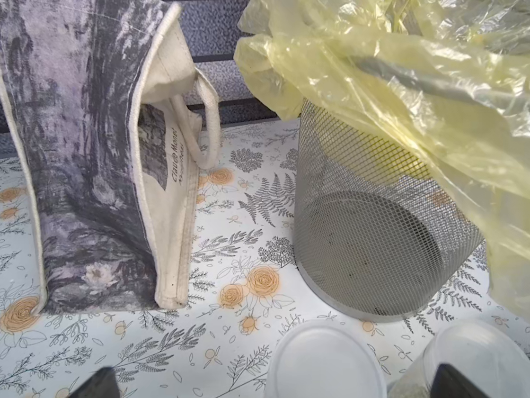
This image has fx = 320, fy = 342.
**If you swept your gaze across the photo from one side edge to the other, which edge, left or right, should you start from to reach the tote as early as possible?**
Left

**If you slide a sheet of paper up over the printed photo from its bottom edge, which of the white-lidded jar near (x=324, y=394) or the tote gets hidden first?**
The white-lidded jar

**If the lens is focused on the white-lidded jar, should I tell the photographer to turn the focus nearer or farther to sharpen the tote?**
Farther

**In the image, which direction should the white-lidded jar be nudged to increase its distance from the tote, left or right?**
Right

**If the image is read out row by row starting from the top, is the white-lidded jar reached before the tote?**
No

